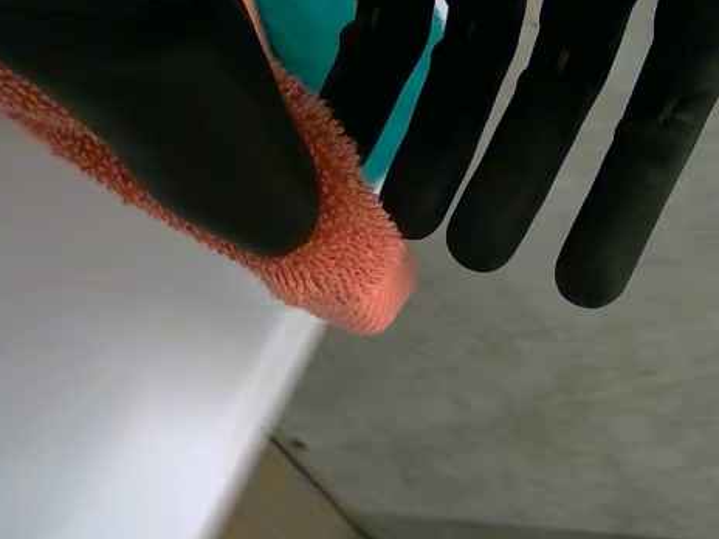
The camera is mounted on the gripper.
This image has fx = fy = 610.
Need depth of the surface at (374, 426) from the camera.

Approx. 1072 mm

What distance separates the surface at (464, 116) from the camera?

Approx. 134 mm

What depth would a depth sensor at the camera report for the surface at (464, 510)?

Approx. 1141 mm

